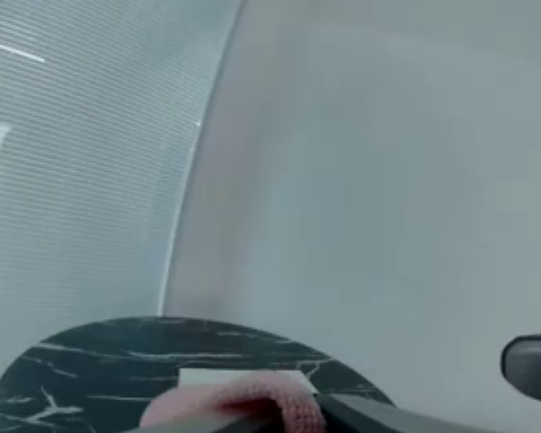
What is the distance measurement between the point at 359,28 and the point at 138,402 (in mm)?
1690

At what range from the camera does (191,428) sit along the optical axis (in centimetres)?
7.5

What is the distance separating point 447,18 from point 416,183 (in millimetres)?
763

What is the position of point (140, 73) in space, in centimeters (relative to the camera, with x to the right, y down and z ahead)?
(-60.6, -66.2, 128.1)

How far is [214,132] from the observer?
5.086 feet

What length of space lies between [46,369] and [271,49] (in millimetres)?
1846

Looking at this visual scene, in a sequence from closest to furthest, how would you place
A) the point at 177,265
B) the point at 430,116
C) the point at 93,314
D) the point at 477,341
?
the point at 477,341 → the point at 430,116 → the point at 93,314 → the point at 177,265

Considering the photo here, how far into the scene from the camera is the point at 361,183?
3.752 ft

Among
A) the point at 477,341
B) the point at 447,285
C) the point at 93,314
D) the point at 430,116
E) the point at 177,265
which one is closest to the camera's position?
the point at 477,341

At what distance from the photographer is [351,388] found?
24.48 inches

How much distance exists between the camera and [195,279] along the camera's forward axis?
61.39 inches

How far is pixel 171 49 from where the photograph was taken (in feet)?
4.463

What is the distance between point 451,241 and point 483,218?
12.7cm

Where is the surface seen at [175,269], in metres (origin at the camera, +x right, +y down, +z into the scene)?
(-0.493, 0.267, 1.495)

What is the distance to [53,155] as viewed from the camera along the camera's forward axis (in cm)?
108.8

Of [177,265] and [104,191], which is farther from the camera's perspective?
[177,265]

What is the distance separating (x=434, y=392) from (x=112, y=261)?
1409 mm

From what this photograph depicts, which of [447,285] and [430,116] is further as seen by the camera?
[430,116]

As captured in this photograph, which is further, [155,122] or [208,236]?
[208,236]

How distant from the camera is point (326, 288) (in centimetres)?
114.2

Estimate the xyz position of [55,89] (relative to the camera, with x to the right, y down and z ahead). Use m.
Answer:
(-0.871, -0.524, 1.050)

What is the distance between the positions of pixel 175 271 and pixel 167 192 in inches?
15.72

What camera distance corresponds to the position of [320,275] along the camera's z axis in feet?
3.867
